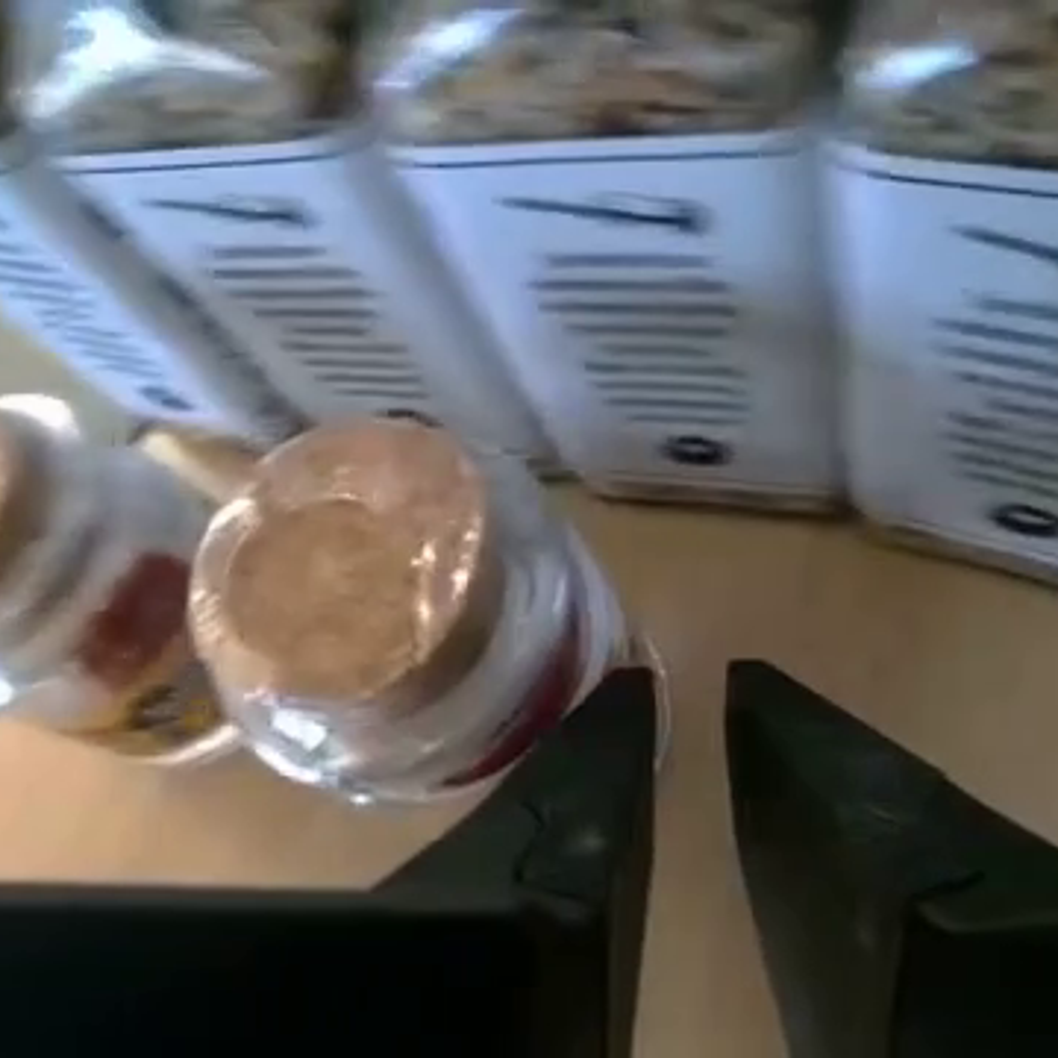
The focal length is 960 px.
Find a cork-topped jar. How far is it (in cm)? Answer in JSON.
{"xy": [404, 606], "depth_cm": 8.2}
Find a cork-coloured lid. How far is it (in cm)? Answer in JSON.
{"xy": [345, 568], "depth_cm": 8.6}
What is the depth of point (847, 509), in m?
0.137
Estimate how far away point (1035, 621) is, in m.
0.127
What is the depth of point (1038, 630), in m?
0.126
